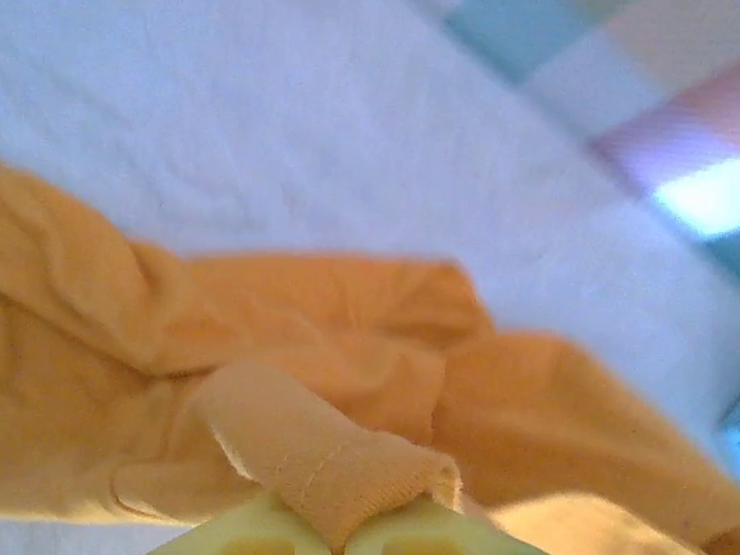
- Camera-to-point at (633, 372) range?
- 48.9 cm.
- Compute the depth of the point at (572, 125) in camera coordinates.
- 51.1 cm.
- Estimate the camera's range to the point at (315, 379).
- 28.7 cm.
- How far away does the point at (213, 223) sit from the point where this was shot?
- 33.1 cm.
- The point at (604, 263) to the point at (572, 125), how far?
- 12.8 cm.
- Distance, the point at (213, 223) to the point at (633, 372)?
- 38.1 cm.
